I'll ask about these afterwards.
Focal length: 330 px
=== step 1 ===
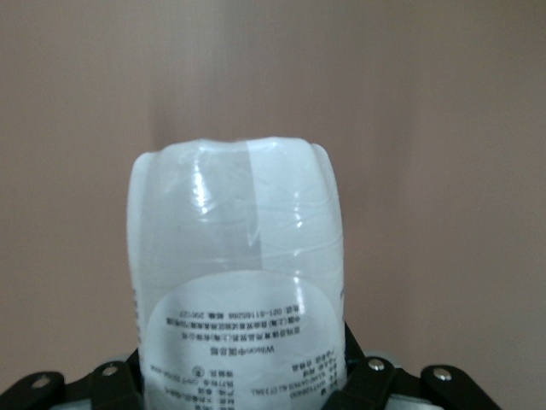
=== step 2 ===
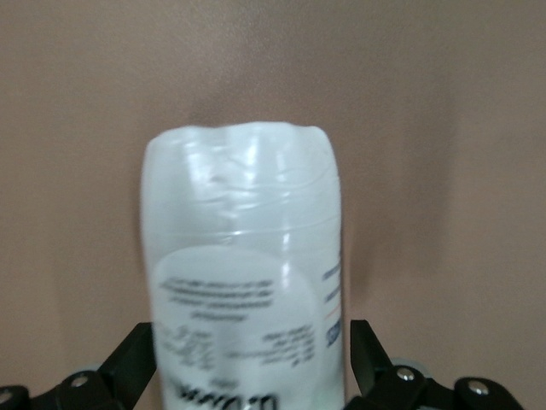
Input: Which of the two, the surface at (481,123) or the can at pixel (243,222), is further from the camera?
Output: The surface at (481,123) is farther.
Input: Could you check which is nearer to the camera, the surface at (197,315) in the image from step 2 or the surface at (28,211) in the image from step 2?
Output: The surface at (197,315) in the image from step 2, it seems.
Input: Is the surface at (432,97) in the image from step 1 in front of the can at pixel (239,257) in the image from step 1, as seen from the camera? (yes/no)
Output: no
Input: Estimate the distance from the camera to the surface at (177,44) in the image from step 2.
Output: The depth is 6.5 inches.
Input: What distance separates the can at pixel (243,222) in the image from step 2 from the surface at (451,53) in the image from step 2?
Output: Somewhere around 5.5 inches.
